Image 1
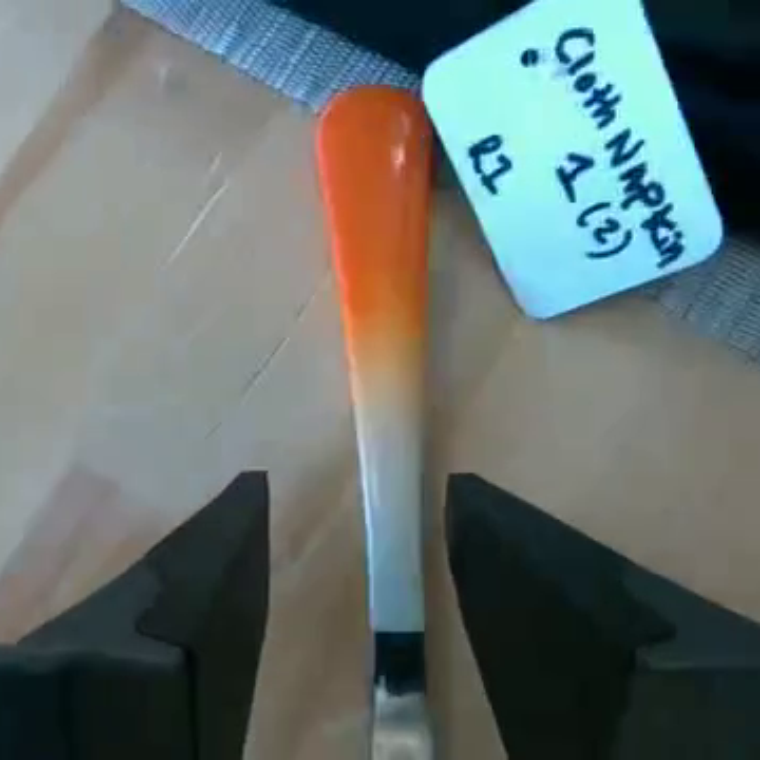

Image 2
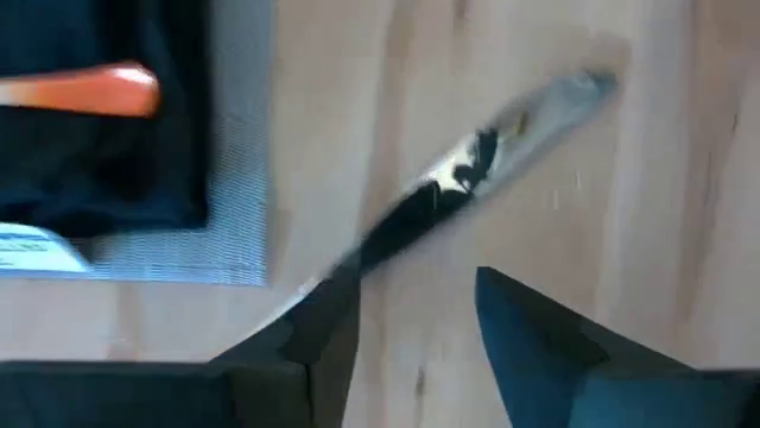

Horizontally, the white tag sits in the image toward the left.
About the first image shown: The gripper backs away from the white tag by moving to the left.
